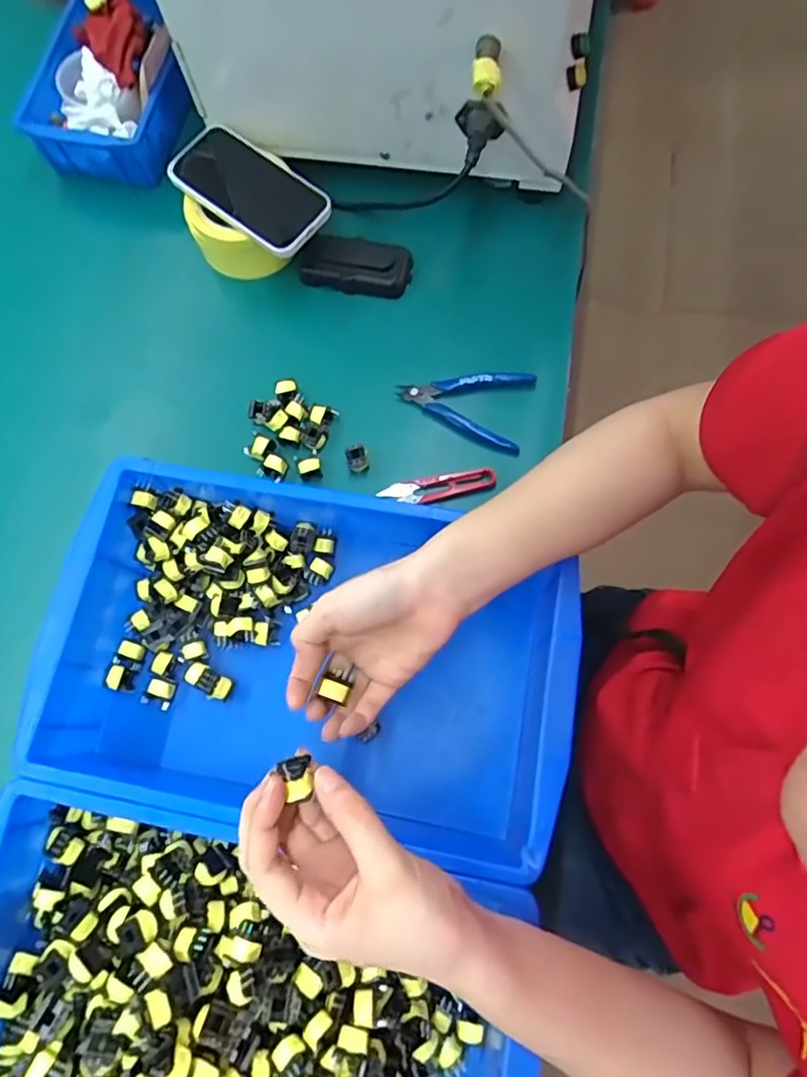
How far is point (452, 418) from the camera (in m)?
0.555
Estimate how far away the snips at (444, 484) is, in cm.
54.2
